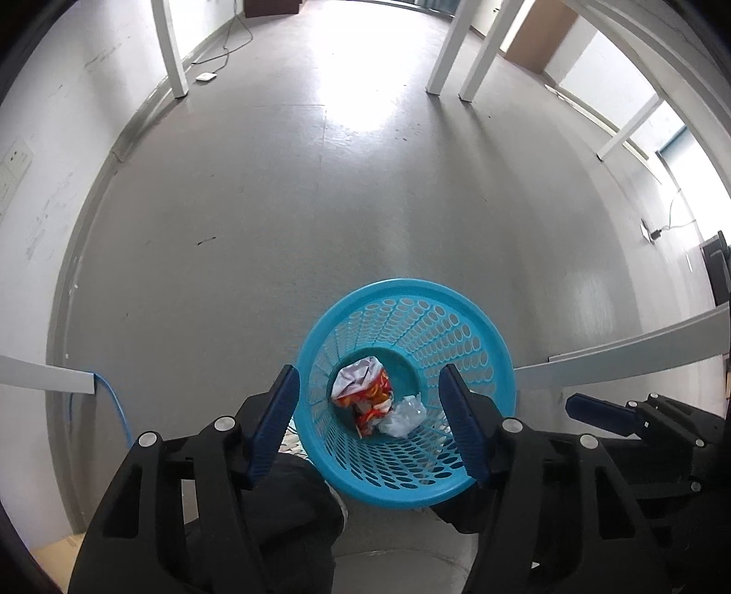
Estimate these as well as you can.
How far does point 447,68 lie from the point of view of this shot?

around 71.3 cm

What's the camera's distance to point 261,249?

around 55.5 cm

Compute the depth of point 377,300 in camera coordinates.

around 32.1 cm

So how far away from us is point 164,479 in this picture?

around 5.3 cm

